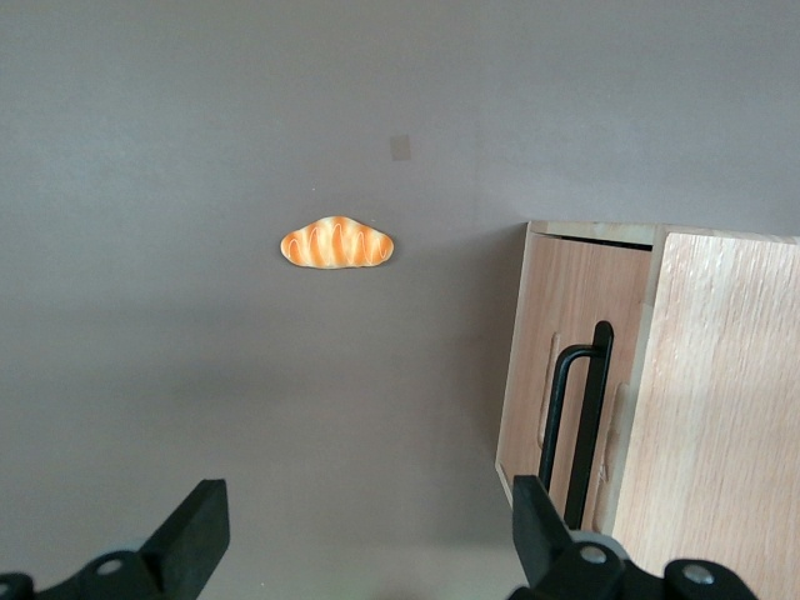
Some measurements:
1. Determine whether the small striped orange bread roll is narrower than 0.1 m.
Yes.
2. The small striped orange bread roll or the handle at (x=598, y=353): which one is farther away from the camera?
The small striped orange bread roll.
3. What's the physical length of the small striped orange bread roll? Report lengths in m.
Approximately 0.135 m.
